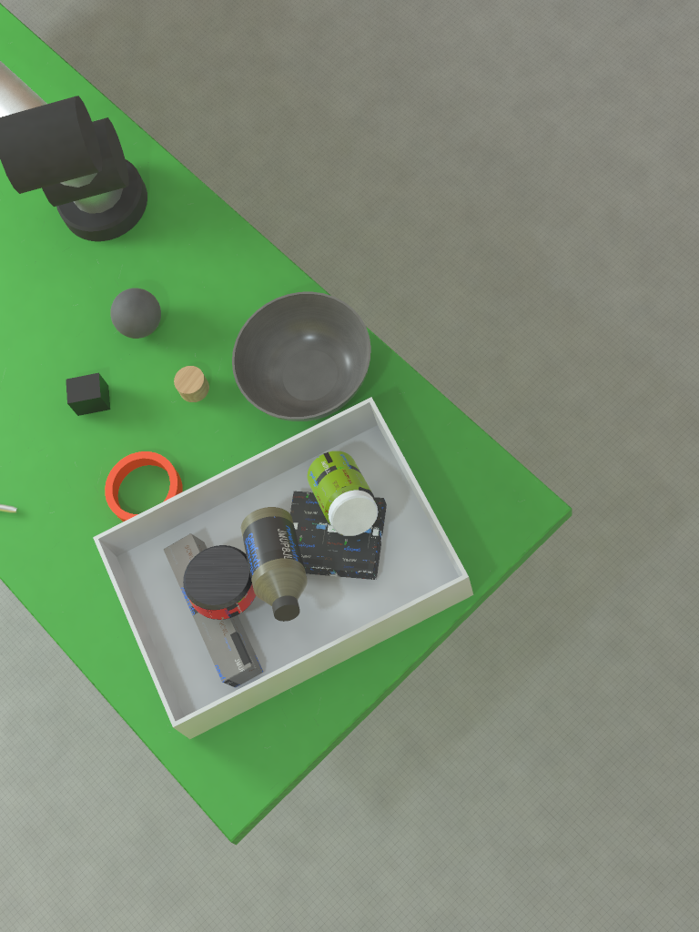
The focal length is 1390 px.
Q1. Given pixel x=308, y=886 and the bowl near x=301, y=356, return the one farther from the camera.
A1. Pixel x=308, y=886 sits farther back.

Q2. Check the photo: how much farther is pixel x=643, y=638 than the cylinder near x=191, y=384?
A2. Looks like 1.6 ft.

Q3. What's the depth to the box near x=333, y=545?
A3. I'd estimate 5.5 ft.

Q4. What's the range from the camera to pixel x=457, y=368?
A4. Depth: 8.3 ft.

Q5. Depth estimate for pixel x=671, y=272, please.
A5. It's about 8.3 ft away.

